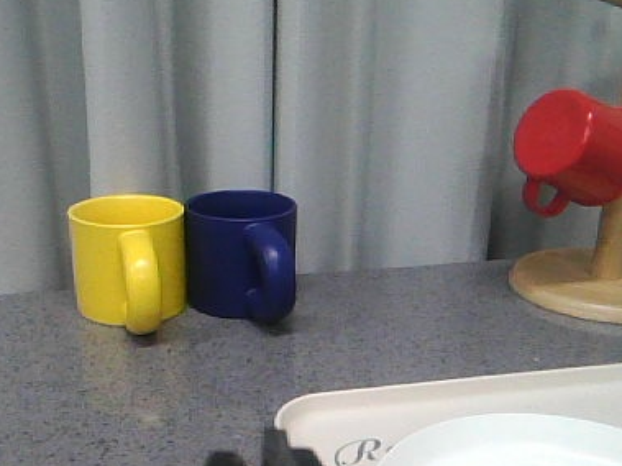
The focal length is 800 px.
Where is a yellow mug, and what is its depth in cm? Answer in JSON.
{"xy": [127, 237], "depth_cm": 57.9}
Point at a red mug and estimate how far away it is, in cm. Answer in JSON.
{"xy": [581, 146], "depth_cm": 55.3}
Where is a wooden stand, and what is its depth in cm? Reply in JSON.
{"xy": [608, 283], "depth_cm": 66.0}
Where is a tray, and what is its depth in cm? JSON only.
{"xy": [348, 429], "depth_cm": 47.4}
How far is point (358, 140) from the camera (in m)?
0.690
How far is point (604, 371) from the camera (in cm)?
51.8
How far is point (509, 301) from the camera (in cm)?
65.5
